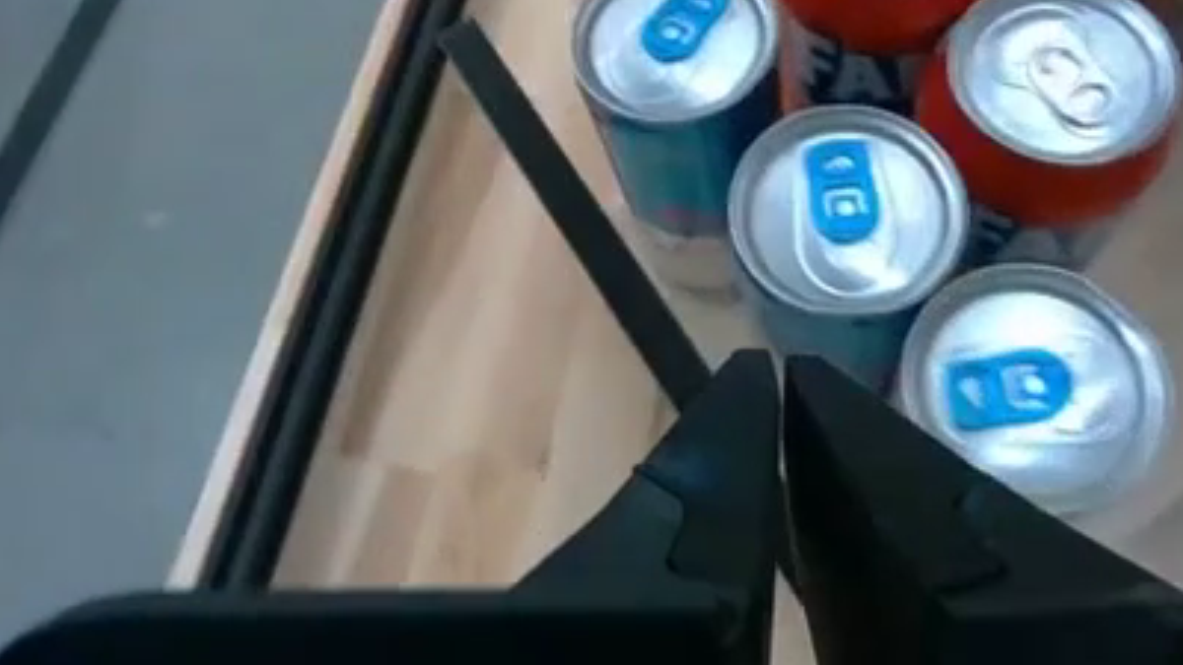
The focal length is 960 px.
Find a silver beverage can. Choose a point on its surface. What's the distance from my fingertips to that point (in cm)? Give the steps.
Where the fingertips would meet: at (780, 392), depth ~ 11.0 cm
Silver beverage can: at (1033, 367), depth ~ 19.6 cm
Ahead = object depth - fingertip depth = 19.6 - 11.0 = 8.6 cm
Right of the fingertips ~ 6.0 cm
Down from the fingertips ~ 1.0 cm
Distance = sqrt(ahead**2 + right**2 + down**2) = sqrt(8.6**2 + 6.0**2 + 1.0**2) = 10.5 cm
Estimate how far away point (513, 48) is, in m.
0.456
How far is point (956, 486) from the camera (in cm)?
7.2
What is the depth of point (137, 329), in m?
1.350
